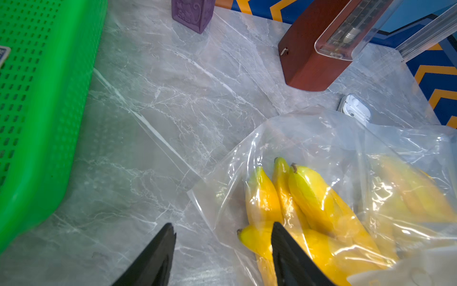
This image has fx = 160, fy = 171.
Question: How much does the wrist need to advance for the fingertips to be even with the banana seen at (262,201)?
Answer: Along the tool axis, the banana seen at (262,201) sits beyond the tool tip by 55 mm.

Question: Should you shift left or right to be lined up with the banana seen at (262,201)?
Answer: With the gripper as reference, the banana seen at (262,201) sits to the right.

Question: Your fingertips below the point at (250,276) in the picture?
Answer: No.

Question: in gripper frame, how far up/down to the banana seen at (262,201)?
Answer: The TCP, moving up or down in the tool frame to center on the banana seen at (262,201), needs to go 35 mm down.

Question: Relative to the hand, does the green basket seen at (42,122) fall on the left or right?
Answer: For alignment with the green basket seen at (42,122), the direction of travel is left.

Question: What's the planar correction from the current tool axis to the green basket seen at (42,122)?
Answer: The sideways and vertical offset from the gripper's axis to the green basket seen at (42,122) is 105 mm to the left and 55 mm up.

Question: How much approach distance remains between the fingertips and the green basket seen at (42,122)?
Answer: Projected onto the approach axis, the distance from the fingertips to the green basket seen at (42,122) comes to 24 mm.

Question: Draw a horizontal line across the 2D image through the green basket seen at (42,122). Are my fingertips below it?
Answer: Yes.

